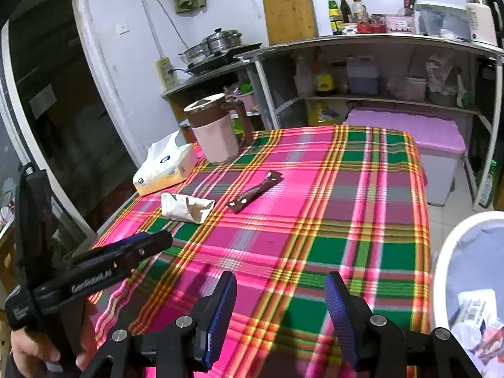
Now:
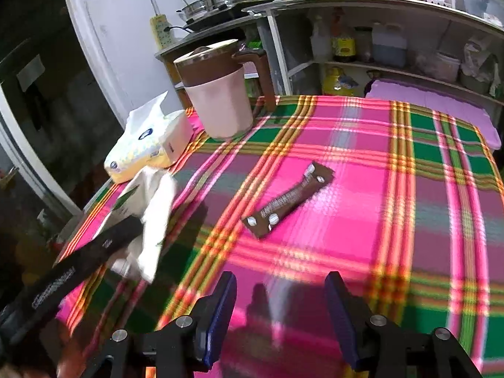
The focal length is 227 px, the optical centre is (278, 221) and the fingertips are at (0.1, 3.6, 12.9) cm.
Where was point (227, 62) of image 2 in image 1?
[218, 110]
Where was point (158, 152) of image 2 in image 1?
[174, 171]
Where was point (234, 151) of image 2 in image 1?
[225, 170]
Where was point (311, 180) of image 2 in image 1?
[267, 181]
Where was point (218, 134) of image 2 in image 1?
[215, 160]
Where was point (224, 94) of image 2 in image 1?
[217, 133]
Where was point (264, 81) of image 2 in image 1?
[243, 122]
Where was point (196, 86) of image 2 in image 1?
[199, 127]
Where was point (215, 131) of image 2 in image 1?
[213, 158]
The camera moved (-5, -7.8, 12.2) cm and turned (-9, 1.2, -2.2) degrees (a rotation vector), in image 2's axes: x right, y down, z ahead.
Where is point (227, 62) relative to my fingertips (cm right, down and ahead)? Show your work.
Same point in image 1: (218, 110)
Lens distortion: noticeable, but triangulation still works here
Without the rotation = (218, 110) rotated by (9, -1.2, 2.2) degrees = (212, 58)
Disparity in x = 212 - 227 = -15 px
Pixels from centre = 212 - 278 = -66 px
Depth = (focal length * move right - pixels from centre * move ahead) / disparity = (227 * (-5) - (-66) * 12.2) / (-15) = (-1135 - (-805.2)) / (-15) = -329.8 / (-15) = 22.0 cm
Right of the camera: about -6.3 cm
Down from the camera: about -19.2 cm
Offset = (right, down, depth) - fingertips = (-6.3, -19.2, 22.0) - (0.1, 3.6, 12.9) = (-6.4, -22.8, 9.1) cm
Would the fingertips close on that exact spot? no
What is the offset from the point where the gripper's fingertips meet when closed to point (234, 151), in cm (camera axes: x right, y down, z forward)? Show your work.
Same point in image 1: (225, 170)
Lens distortion: small
Without the rotation = (225, 170) rotated by (9, -1.2, 2.2) degrees = (220, 128)
Disparity in y = 128 - 151 = -23 px
Pixels from centre = 128 - 221 = -93 px
Depth = (focal length * move down - pixels from centre * move ahead) / disparity = (227 * (-7.8) - (-93) * 12.2) / (-23) = (-1770.6 - (-1134.6)) / (-23) = -636 / (-23) = 27.7 cm
Right of the camera: about -5.7 cm
Down from the camera: about -9.0 cm
Offset = (right, down, depth) - fingertips = (-5.7, -9.0, 27.7) - (0.1, 3.6, 12.9) = (-5.8, -12.6, 14.8) cm
Would the fingertips close on that exact spot? no
